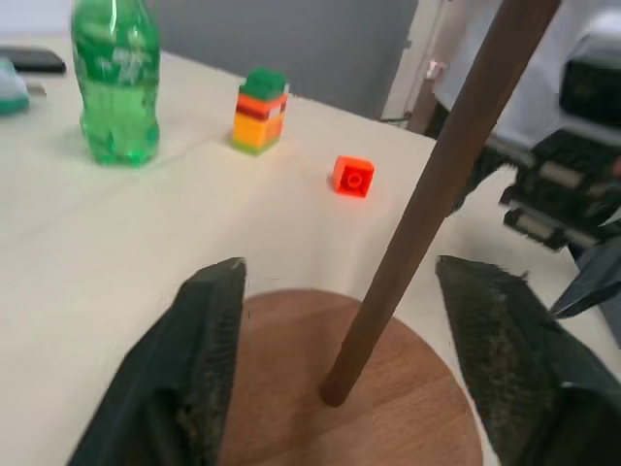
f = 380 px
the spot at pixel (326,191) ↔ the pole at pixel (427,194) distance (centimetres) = 24
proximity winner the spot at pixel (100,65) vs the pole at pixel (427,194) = pole at pixel (427,194)
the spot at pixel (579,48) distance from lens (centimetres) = 18
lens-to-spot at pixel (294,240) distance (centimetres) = 27
